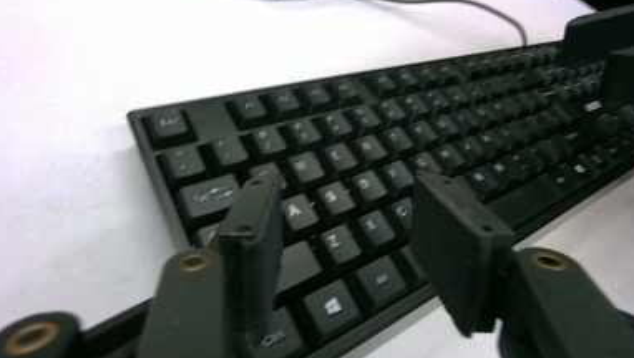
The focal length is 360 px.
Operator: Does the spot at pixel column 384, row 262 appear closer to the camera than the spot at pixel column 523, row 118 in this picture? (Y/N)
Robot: Y
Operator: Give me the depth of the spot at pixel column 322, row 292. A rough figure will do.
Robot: 13 cm
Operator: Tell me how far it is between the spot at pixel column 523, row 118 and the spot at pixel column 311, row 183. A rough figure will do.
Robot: 16 cm
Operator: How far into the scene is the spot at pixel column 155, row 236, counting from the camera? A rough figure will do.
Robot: 15 cm
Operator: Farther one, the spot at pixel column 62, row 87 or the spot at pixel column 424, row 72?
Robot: The spot at pixel column 424, row 72
